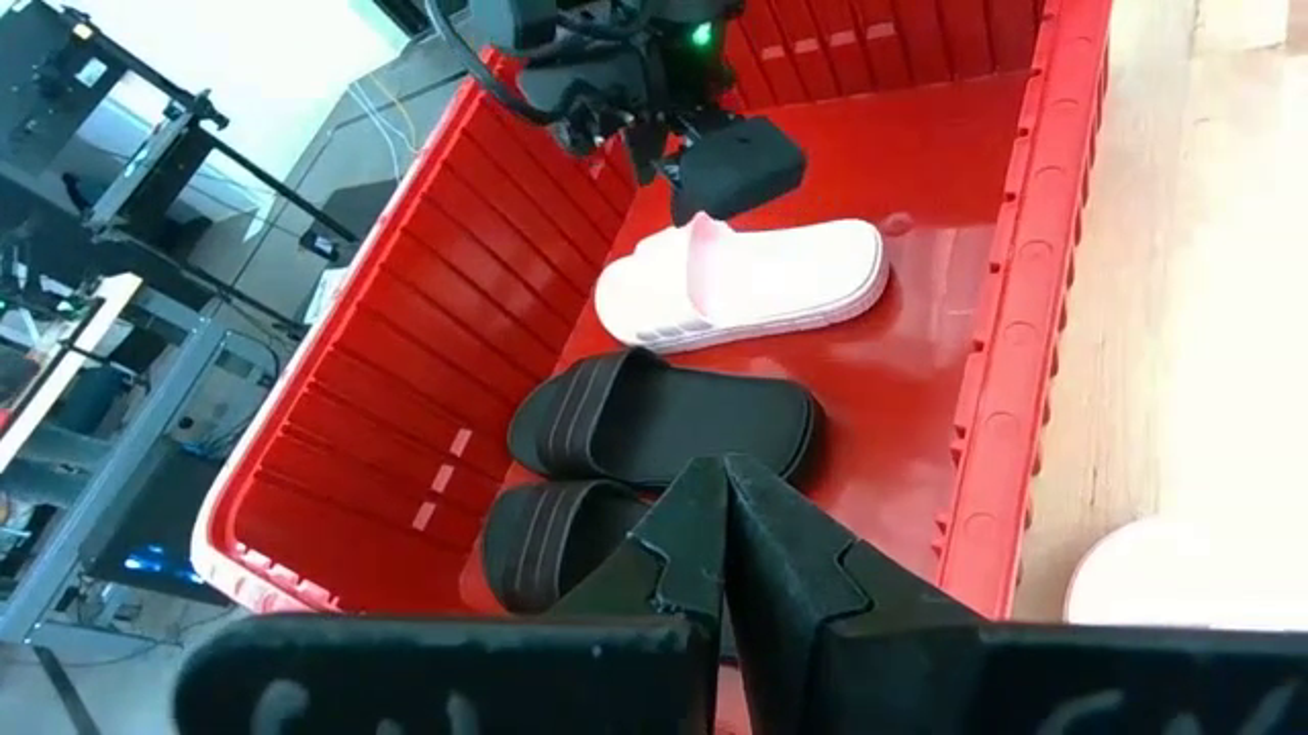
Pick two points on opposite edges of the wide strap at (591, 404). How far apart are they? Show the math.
Real span: about 10.2 cm
Edge pixels: (556, 475), (619, 351)
Span in pixels = sqrt((619 - 556)^2 + (475 - 351)^2) = 139 px
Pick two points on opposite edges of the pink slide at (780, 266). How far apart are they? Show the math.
Real span: about 23.3 cm
Edge pixels: (597, 299), (881, 249)
Span in pixels = sqrt((881 - 597)^2 + (299 - 249)^2) = 288 px
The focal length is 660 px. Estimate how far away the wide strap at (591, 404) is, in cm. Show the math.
Depth = focal length * real span / span in pixels = 660 * 10.2 / 139 = 48.4 cm
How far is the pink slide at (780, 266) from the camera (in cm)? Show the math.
Depth = focal length * real span / span in pixels = 660 * 23.3 / 288 = 53.4 cm
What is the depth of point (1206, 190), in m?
0.403
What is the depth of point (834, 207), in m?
0.548
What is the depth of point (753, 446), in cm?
43.2
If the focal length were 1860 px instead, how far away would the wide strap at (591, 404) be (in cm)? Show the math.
Depth = focal length * real span / span in pixels = 1860 * 10.2 / 139 = 136.5 cm
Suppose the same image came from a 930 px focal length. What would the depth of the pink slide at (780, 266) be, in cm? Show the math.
Depth = focal length * real span / span in pixels = 930 * 23.3 / 288 = 75.2 cm
